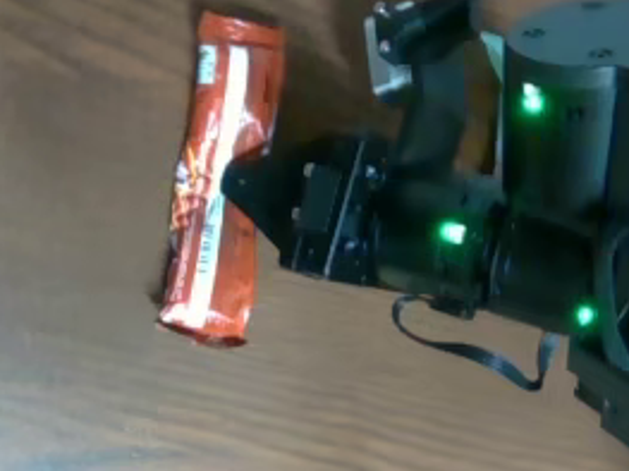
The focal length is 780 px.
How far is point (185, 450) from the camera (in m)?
0.42
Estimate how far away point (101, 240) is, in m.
0.40
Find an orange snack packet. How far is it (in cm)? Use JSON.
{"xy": [211, 280], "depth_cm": 40.2}
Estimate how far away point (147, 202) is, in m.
0.41
